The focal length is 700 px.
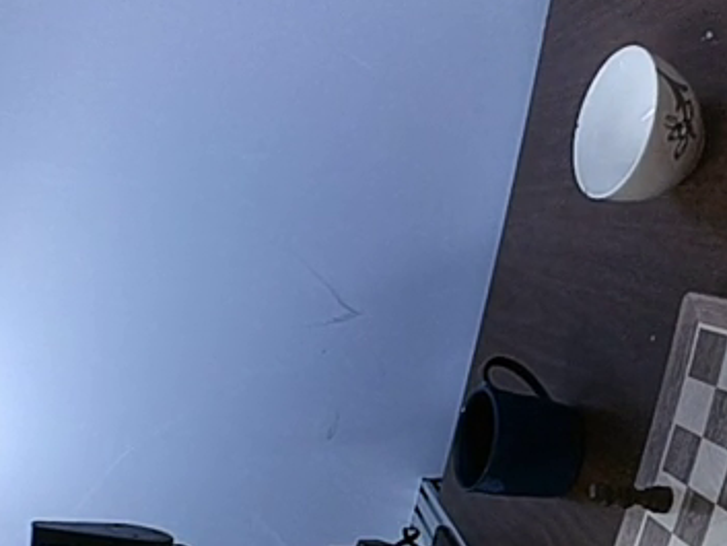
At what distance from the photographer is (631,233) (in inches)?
21.39

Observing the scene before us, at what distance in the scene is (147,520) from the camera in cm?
86.4

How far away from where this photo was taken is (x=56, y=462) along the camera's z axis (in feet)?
2.75

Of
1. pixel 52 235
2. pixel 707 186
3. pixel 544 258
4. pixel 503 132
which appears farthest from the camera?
pixel 503 132

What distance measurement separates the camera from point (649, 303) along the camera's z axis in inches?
19.45

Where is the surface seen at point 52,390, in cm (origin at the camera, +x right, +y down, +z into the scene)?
(-40.1, 14.4, 83.0)

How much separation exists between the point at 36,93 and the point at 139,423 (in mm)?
439

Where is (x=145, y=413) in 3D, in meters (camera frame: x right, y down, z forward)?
(-0.280, 0.175, 0.850)

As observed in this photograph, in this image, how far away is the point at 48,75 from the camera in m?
0.79

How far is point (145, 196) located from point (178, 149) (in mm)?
70

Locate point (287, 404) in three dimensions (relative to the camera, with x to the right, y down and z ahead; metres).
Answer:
(-0.098, 0.167, 0.876)

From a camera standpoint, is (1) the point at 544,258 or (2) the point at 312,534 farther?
(2) the point at 312,534

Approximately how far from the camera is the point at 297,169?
84.7 cm

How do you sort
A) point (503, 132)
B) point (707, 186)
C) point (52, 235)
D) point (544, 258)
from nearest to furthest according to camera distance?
point (707, 186) → point (544, 258) → point (52, 235) → point (503, 132)

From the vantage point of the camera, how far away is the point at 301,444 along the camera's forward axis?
0.89m

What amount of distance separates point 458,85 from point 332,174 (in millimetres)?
195

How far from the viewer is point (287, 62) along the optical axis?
83.5cm

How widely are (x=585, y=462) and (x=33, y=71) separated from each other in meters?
0.76

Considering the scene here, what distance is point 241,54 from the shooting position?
32.50 inches

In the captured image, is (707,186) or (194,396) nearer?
(707,186)

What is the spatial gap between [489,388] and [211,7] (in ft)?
1.90

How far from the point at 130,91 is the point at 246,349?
35.2 centimetres
